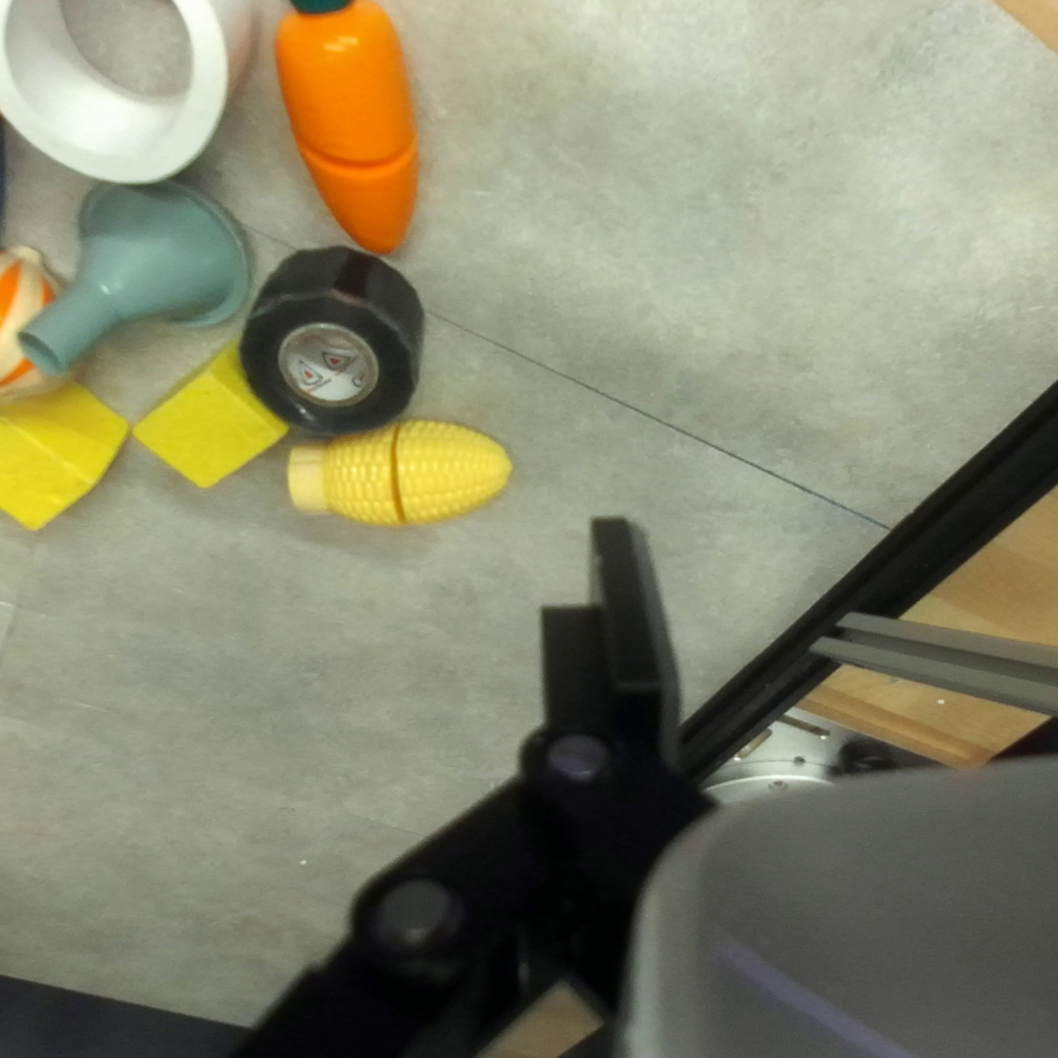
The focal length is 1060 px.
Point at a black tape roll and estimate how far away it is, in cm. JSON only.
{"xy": [336, 321], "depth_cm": 32.2}
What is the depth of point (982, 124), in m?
0.307
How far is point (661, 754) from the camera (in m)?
0.113
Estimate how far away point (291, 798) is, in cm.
56.0
